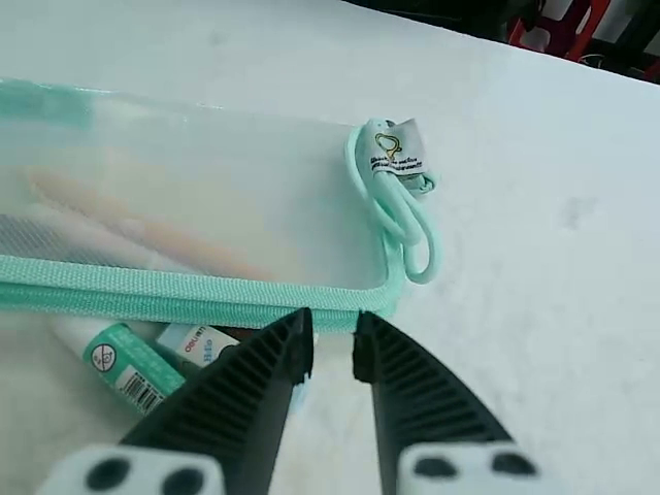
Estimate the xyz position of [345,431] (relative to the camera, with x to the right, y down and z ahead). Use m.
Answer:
(0.003, 0.075, 0.190)

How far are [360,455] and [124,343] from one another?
10.0 cm

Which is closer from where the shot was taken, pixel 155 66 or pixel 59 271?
pixel 59 271

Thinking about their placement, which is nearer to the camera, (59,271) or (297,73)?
(59,271)

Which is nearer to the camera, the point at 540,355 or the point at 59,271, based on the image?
the point at 59,271

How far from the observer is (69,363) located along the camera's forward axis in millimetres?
180

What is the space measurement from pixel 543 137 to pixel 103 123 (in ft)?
0.94

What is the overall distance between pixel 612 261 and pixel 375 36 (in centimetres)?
23.4

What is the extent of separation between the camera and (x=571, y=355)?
23.2cm

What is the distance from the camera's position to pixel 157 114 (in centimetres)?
26.4

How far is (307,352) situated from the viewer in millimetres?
132

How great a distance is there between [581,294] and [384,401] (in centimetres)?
20.2

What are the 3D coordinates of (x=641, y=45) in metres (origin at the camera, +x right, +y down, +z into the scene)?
(0.941, -0.629, 1.444)

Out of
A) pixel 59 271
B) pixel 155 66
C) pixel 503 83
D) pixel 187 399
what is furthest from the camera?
pixel 503 83

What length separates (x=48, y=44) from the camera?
28.0 cm

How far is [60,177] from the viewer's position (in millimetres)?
226

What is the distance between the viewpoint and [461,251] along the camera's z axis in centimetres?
25.7

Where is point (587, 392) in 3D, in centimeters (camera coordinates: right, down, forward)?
(11.8, 6.9, 22.2)

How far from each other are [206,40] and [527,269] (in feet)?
0.83

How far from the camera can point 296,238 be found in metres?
0.24

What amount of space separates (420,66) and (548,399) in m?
0.25

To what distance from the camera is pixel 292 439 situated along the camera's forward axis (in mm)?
184

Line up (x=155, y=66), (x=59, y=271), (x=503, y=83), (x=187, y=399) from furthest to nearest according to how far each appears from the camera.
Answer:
(x=503, y=83)
(x=155, y=66)
(x=59, y=271)
(x=187, y=399)
